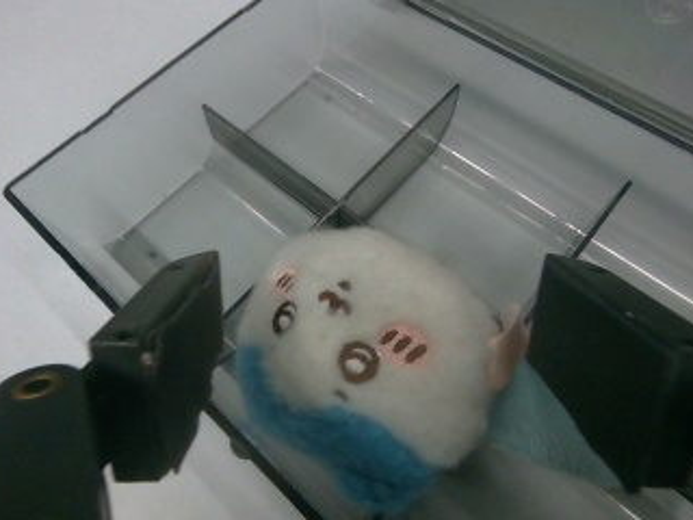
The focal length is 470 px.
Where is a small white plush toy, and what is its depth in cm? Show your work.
Position in the image: (377, 356)
Opposite edges: (256, 285), (479, 439)
Size in pixels = √((479 − 256)² + (439 − 285)²) = 271 px
Physical size ≈ 5.7 cm
Distance from the camera = focal length × physical size / size in pixels = 470 × 5.7 / 271 = 9.9 cm
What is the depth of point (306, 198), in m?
0.153
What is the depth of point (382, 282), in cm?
9.7
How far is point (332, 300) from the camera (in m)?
0.099
